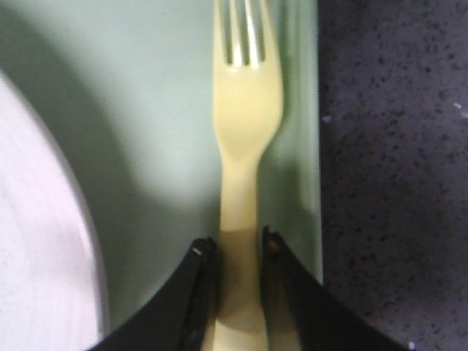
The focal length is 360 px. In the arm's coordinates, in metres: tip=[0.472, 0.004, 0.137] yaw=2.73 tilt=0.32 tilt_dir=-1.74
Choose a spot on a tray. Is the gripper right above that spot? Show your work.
Tray: pixel (168, 110)
Going straight down, the gripper lands at: (240, 265)
Offset right in the image ≈ -0.026 m
Offset up in the image ≈ 0.053 m
Image right, in the arm's axes = (cos(yaw), sin(yaw)) = (cos(2.73), sin(2.73)) = (-0.916, 0.400)
Image up, in the arm's axes = (-sin(yaw), cos(yaw)) = (-0.400, -0.916)
Move = offset right * image right + offset up * image up = -0.026 * (-0.916, 0.400) + 0.053 * (-0.400, -0.916) = (0.003, -0.059) m
New position = tip + move = (0.472, 0.004) + (0.003, -0.059) = (0.475, -0.055) m
Distance to move = sqrt(0.003^2 + (-0.059)^2) = 0.059 m
Lined up (within 0.02 m)? 0.059 >= 0.02, so no
